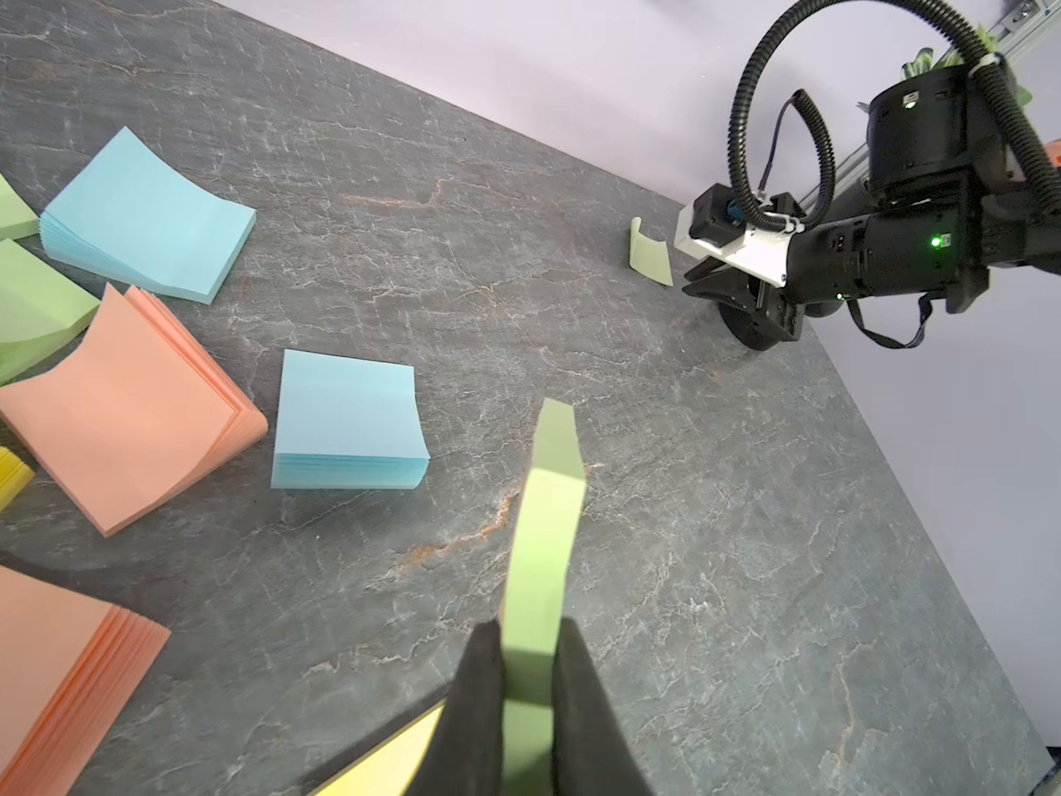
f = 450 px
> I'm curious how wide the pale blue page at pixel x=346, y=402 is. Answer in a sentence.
The pale blue page at pixel x=346, y=402 is roughly 7.5 centimetres across.
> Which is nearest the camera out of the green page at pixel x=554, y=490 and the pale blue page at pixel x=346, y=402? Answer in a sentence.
Of the green page at pixel x=554, y=490 and the pale blue page at pixel x=346, y=402, nearest the camera position is the green page.
